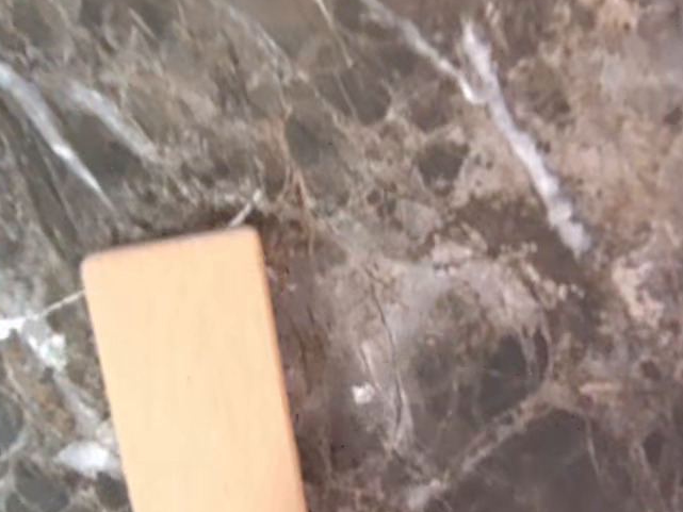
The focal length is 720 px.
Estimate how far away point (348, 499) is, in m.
0.145
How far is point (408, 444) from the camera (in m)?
0.145
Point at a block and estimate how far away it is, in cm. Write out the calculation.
Pixel: (175, 296)
Edges: (133, 511), (299, 479)
Apparent span = √((299 - 133)² + (511 - 479)²) = 169 px
True span ≈ 2.8 cm
Depth = focal length · true span / apparent span = 720 · 2.8 / 169 = 11.9 cm
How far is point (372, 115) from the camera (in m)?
0.133
